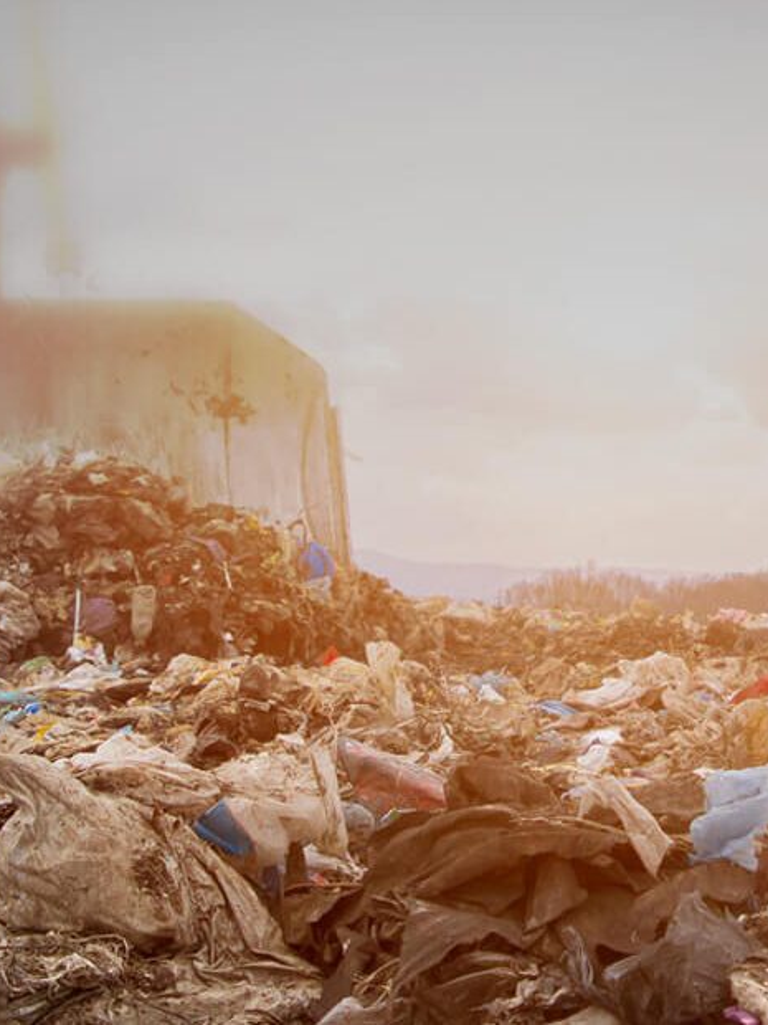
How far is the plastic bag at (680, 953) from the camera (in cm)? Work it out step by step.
Edges: (627, 1024), (735, 919)
True span ≈ 29.4 cm
Apparent span = √((735 − 627)² + (1024 − 919)²) = 151 px
Focal length ≈ 1510 px
Distance from the camera = focal length × true span ÷ apparent span = 1510 × 29.4 ÷ 151 = 294.0 cm
